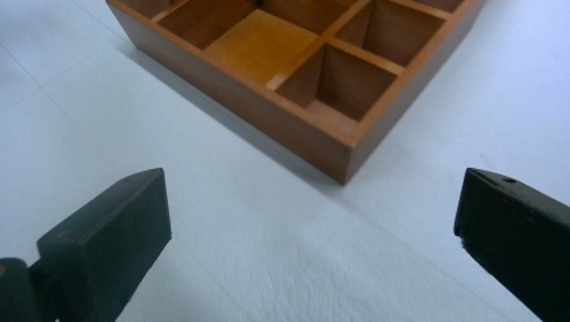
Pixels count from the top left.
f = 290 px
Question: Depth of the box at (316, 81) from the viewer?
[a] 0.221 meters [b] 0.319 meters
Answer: a

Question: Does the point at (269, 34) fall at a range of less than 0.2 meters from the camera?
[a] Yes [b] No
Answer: b

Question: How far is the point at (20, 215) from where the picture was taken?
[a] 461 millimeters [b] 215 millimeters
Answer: b

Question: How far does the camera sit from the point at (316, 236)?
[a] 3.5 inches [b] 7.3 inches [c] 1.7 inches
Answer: b

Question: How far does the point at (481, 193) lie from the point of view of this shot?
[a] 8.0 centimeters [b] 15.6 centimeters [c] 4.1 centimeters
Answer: a

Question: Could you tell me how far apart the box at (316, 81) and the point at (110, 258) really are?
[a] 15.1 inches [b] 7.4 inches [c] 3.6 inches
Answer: b

